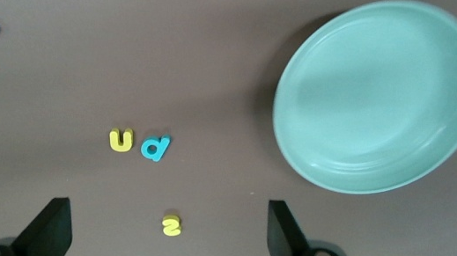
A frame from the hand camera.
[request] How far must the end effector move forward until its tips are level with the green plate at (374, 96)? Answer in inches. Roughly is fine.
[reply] Roughly 7 in.
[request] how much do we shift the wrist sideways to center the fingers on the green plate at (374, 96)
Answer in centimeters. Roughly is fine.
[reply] Right: 19 cm.
